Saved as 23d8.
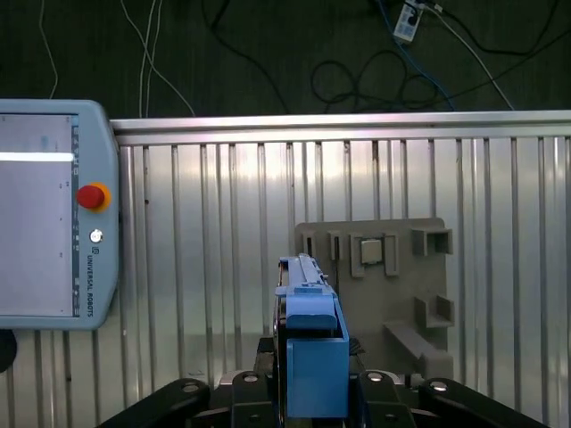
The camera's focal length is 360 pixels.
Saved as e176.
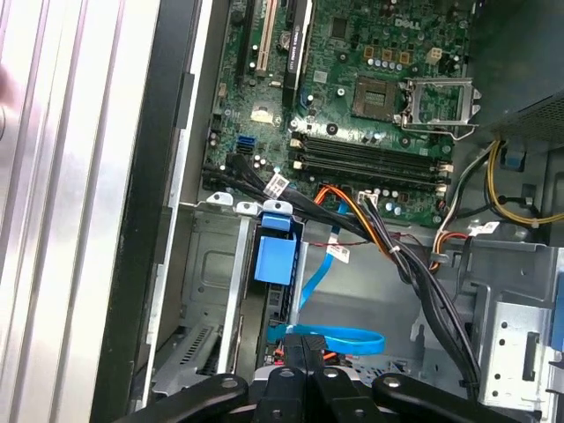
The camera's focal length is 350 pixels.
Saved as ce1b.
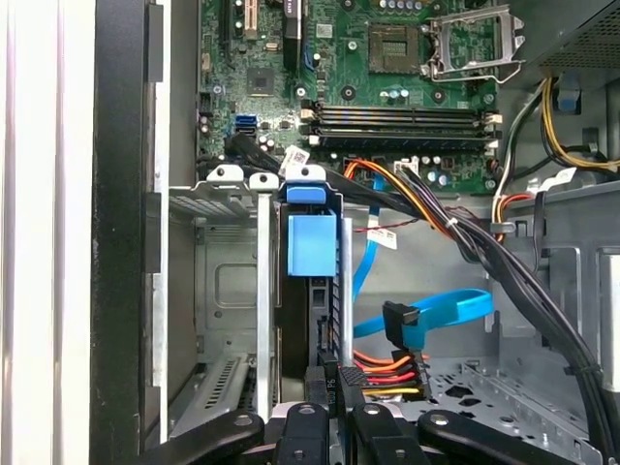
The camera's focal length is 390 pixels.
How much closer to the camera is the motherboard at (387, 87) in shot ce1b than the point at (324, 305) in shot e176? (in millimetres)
49mm

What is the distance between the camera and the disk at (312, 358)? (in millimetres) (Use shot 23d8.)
approx. 118mm

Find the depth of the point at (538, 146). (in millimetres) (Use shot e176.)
approx. 347mm

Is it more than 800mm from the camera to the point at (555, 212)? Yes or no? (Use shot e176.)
no

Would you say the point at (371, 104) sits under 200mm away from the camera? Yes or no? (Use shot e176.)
no

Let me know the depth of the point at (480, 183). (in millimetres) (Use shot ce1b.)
approx. 318mm

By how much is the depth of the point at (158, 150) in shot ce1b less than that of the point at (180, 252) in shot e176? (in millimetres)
164mm

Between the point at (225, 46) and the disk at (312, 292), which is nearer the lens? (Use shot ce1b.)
the disk at (312, 292)

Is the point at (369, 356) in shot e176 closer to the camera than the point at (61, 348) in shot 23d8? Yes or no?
yes

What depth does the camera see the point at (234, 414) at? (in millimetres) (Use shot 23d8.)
approx. 94mm

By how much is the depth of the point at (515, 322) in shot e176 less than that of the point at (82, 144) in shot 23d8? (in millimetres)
243mm

